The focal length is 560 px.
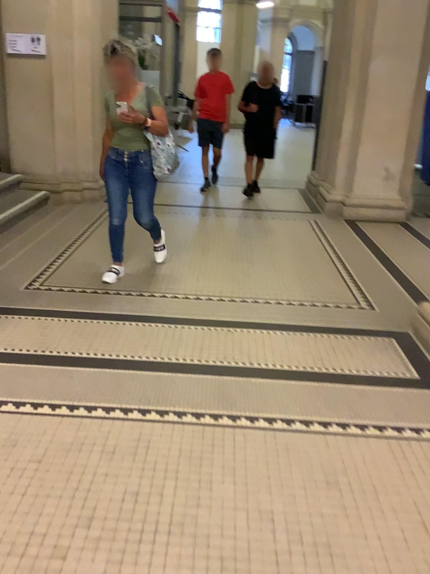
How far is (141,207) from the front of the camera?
4.12 m

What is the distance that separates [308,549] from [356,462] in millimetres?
542

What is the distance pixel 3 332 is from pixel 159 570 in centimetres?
193

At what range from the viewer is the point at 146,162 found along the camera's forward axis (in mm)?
4016

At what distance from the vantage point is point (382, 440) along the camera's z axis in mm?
2430

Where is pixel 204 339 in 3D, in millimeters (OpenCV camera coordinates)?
(-59, 306, 3277)

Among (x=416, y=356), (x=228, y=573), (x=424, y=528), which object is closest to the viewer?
(x=228, y=573)

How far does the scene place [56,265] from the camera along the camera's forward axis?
435 cm

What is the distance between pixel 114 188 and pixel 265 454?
254cm

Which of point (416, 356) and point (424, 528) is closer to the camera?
point (424, 528)

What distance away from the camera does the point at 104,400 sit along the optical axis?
259 cm

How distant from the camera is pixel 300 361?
10.1ft

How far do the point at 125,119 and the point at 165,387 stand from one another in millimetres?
2073

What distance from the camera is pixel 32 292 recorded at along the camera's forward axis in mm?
3814

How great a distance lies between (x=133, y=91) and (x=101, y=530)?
3.00 metres

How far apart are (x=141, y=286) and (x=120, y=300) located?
0.93 feet

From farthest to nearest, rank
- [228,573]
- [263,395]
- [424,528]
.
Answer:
[263,395] > [424,528] > [228,573]

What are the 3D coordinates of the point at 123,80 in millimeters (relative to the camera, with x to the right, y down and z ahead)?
(-656, -1469, 3928)

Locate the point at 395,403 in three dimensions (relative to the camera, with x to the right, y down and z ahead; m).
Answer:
(0.86, 0.55, 2.72)

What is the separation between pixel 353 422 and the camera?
255 cm

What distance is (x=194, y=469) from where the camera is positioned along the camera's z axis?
7.10 feet

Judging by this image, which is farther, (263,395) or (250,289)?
(250,289)
